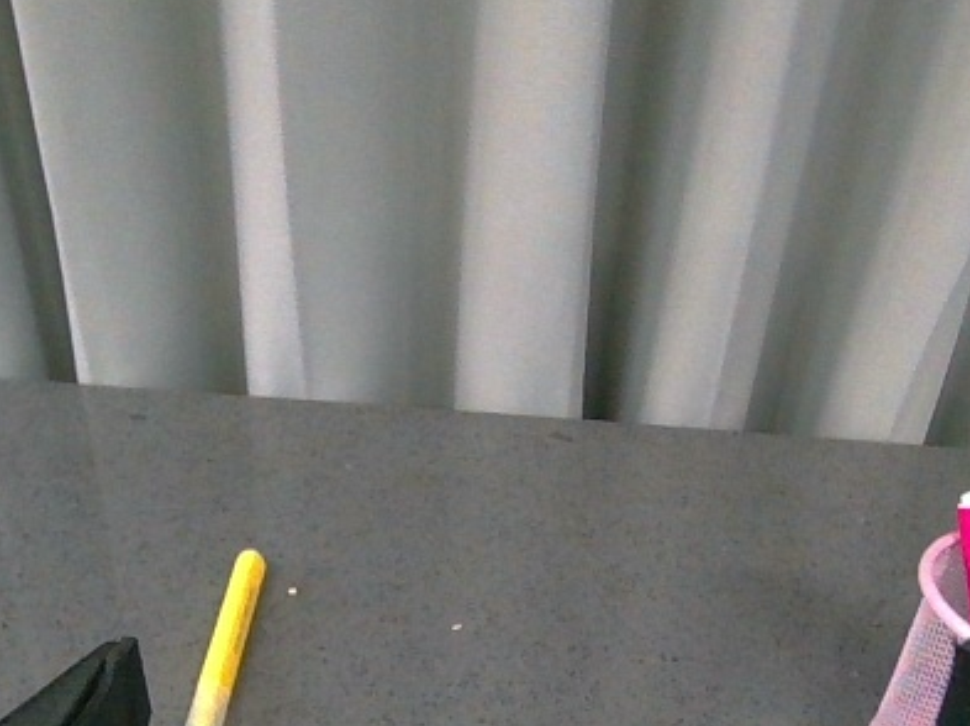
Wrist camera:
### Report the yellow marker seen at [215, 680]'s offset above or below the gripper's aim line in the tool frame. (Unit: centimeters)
22.3 cm down.

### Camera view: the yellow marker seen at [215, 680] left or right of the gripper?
Left.

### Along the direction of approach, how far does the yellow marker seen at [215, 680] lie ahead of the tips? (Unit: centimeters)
Approximately 24.9 cm.

